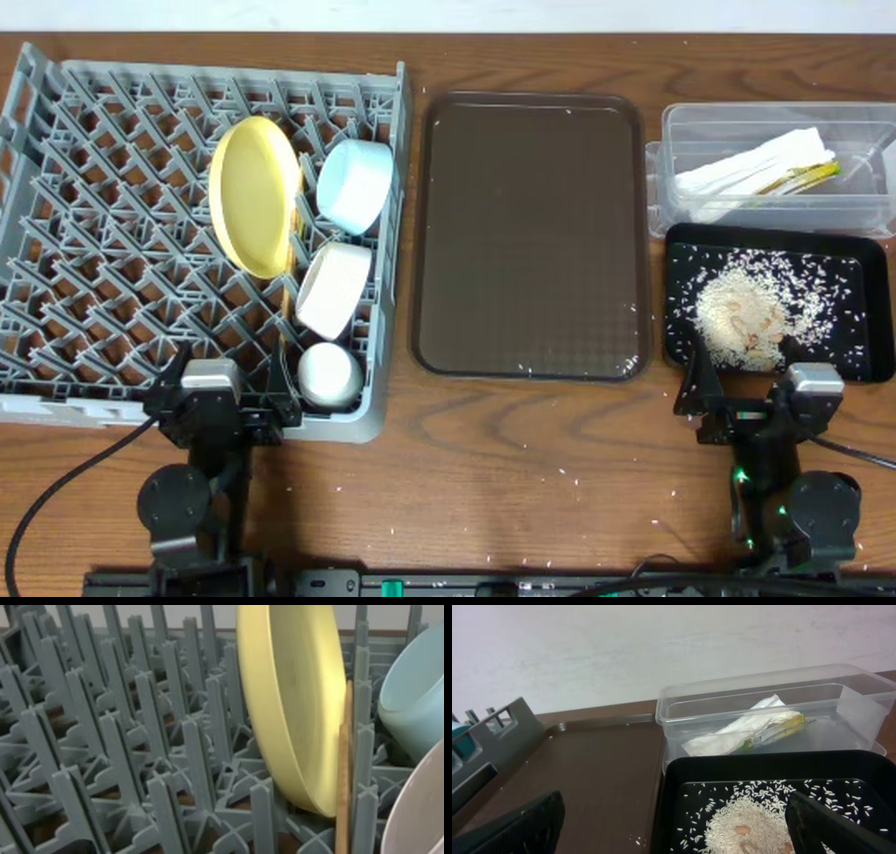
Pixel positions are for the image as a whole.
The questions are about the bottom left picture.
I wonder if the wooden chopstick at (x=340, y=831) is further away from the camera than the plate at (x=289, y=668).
No
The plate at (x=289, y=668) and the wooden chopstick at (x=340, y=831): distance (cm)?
11.7 centimetres
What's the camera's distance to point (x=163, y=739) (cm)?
37.1 centimetres
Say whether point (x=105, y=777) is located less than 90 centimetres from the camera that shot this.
Yes
